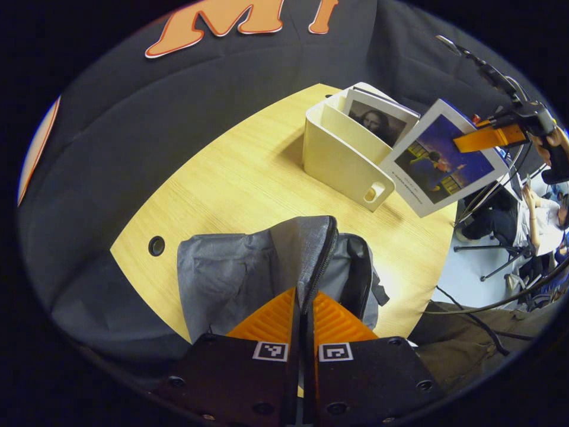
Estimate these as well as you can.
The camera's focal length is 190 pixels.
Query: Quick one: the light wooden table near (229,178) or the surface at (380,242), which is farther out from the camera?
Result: The light wooden table near (229,178).
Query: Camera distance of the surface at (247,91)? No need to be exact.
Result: Roughly 48 centimetres.
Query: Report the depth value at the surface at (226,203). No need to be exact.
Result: Roughly 45 centimetres.
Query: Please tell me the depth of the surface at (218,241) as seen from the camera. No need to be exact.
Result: Roughly 37 centimetres.
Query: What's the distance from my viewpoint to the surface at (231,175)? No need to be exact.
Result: Roughly 49 centimetres.
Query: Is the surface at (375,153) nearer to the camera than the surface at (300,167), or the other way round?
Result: The surface at (375,153).
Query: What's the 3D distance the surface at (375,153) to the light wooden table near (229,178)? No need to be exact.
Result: Roughly 37 centimetres.
